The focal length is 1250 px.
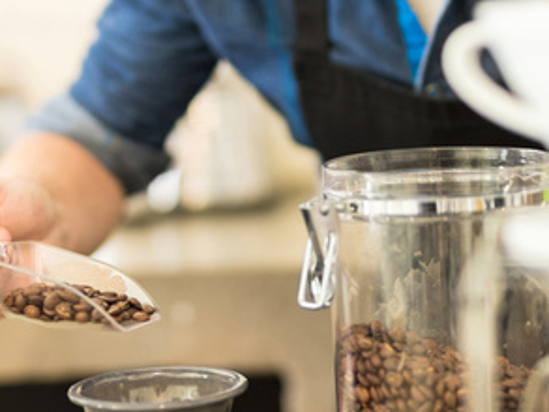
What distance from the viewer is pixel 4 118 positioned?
2.58m

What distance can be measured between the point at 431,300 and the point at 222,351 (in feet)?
4.26

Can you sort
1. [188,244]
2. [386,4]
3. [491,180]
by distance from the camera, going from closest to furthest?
[491,180] < [386,4] < [188,244]

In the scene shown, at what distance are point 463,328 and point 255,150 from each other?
1.61 metres

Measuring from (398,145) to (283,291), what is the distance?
54cm

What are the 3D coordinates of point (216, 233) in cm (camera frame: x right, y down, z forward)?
(-11, 5, 241)

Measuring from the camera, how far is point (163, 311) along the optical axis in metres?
2.23

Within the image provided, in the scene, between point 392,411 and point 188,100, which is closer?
point 392,411

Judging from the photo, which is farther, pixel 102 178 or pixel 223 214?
pixel 223 214

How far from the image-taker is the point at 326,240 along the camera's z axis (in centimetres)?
106

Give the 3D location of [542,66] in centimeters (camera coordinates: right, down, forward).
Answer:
(14, -7, 66)

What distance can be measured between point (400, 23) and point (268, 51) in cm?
21

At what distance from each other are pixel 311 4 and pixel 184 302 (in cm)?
72

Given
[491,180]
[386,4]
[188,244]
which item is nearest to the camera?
[491,180]

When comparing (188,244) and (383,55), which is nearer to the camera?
(383,55)

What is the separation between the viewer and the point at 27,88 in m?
2.74

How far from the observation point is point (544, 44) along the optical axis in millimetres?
650

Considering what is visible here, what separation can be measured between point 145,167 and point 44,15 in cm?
98

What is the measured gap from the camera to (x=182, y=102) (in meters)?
1.90

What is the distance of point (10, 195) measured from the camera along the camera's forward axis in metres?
1.50

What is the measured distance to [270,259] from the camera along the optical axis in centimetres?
218

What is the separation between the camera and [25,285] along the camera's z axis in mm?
1114

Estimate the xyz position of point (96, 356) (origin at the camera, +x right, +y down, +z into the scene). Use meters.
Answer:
(-0.33, 0.28, 2.33)
